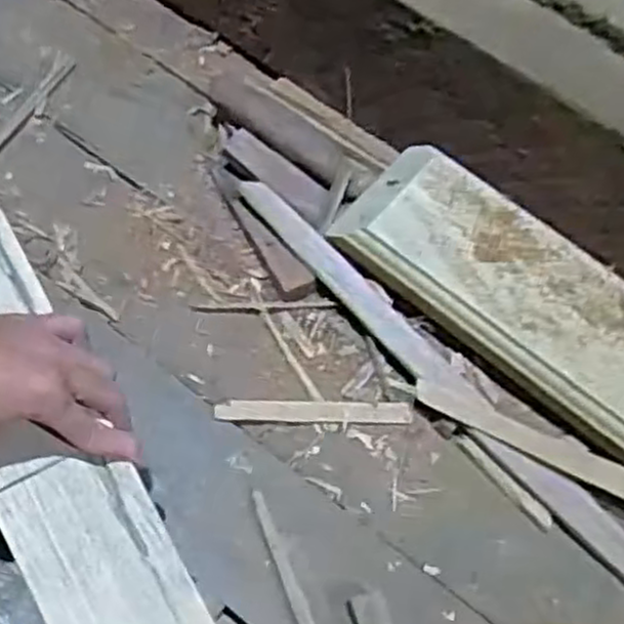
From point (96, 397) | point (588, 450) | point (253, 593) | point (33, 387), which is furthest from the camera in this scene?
point (588, 450)

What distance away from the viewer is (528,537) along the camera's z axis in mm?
525

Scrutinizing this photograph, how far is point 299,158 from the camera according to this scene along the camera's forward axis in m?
0.624

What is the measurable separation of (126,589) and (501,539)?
10.41 inches

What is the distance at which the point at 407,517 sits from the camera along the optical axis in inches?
20.53

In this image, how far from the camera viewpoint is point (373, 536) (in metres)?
0.508

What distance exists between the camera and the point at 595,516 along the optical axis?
0.526 metres

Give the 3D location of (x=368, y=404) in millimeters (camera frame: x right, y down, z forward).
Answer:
(39, 68, 554)

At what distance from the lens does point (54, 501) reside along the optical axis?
0.406 m

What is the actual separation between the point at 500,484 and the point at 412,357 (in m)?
0.110

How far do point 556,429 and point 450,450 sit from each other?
7.1 centimetres

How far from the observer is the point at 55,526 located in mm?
399

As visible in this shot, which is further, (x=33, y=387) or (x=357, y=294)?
(x=357, y=294)

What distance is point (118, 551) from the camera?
402 mm

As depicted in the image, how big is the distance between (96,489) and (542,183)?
0.383 meters

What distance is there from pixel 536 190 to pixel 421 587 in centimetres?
29.6

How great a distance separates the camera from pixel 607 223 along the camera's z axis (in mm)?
581

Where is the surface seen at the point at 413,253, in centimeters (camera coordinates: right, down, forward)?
(6.9, -3.8, 57.3)

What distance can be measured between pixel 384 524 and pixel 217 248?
0.249 metres

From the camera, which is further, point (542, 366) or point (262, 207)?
point (262, 207)

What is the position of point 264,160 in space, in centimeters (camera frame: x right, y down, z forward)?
(-4.0, -11.5, 62.0)

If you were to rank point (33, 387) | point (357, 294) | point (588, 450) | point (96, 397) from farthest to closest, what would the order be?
point (357, 294) → point (588, 450) → point (96, 397) → point (33, 387)

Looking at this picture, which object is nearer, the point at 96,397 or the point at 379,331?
the point at 96,397
